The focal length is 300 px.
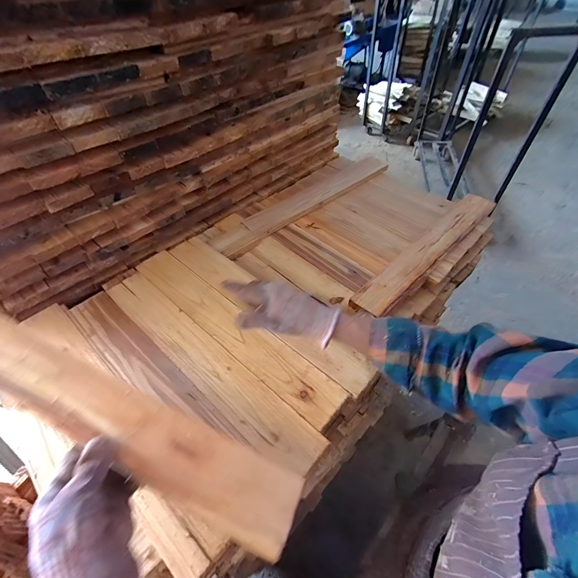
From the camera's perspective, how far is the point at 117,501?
28.4 cm

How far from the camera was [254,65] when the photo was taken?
654 mm

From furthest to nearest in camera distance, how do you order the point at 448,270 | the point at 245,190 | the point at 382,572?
the point at 245,190 → the point at 448,270 → the point at 382,572

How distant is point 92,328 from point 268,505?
1.358 feet

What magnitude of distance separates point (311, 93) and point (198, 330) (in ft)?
2.422

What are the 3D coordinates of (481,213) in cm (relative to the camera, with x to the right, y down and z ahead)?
(47.7, -18.7, 73.4)

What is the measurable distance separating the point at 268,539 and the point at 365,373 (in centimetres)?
25.1

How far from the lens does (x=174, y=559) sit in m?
0.324

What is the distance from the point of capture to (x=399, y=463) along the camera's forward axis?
70.35 inches

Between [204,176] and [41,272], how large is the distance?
15.02 inches

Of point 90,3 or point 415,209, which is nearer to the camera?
point 90,3

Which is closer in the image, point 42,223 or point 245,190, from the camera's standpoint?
point 42,223

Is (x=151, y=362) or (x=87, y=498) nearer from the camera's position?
(x=87, y=498)

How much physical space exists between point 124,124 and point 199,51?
19.1 cm

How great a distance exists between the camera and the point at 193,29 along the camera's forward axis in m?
0.509

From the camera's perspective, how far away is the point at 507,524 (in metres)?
0.217

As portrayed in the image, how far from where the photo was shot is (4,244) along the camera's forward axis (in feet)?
1.603

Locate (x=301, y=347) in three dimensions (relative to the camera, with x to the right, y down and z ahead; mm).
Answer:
(21, 97, 488)

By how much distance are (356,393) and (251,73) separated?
2.322 feet

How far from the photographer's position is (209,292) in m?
0.565

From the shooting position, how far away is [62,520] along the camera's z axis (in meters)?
0.241

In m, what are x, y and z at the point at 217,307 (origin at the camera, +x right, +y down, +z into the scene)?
(-0.131, 0.034, 0.543)

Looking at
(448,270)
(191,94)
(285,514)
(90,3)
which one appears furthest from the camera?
(448,270)
